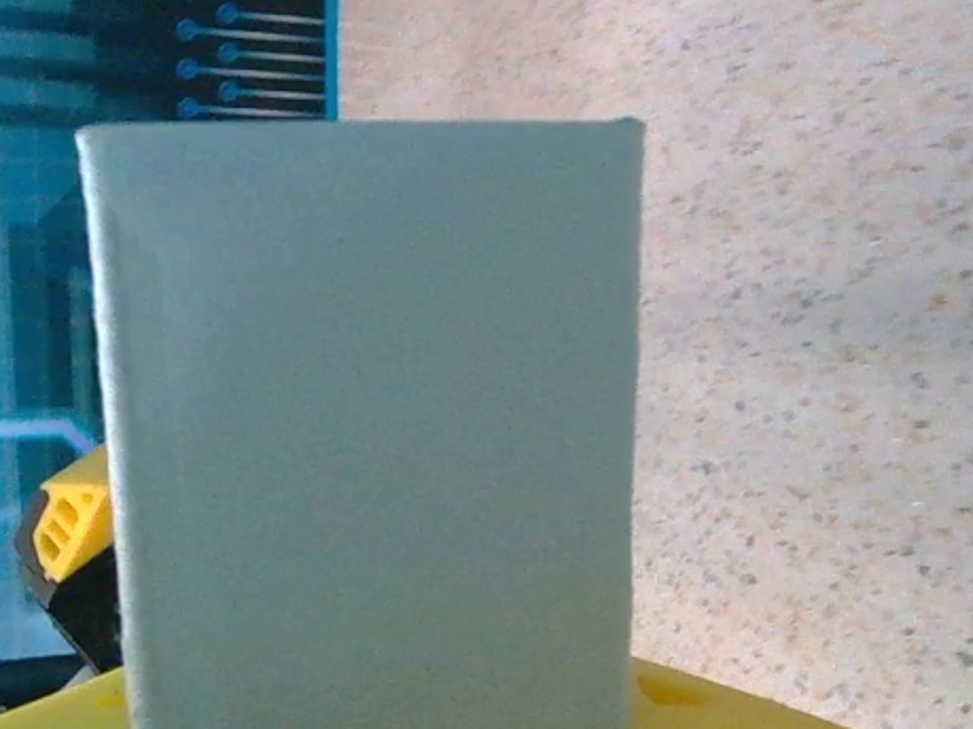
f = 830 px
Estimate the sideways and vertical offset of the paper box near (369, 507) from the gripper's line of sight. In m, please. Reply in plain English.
Move the gripper 0.002 meters to the left and 0.035 meters up.

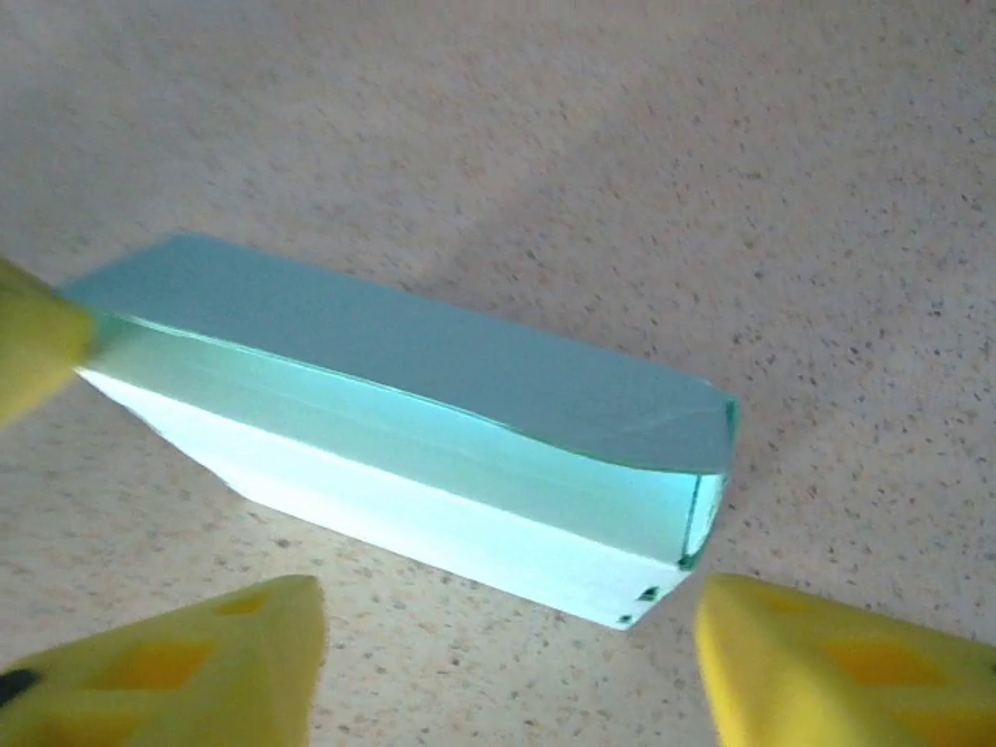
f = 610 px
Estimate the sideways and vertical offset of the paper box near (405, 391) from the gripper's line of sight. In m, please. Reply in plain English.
Move the gripper 0.020 meters to the left and 0.016 meters up.

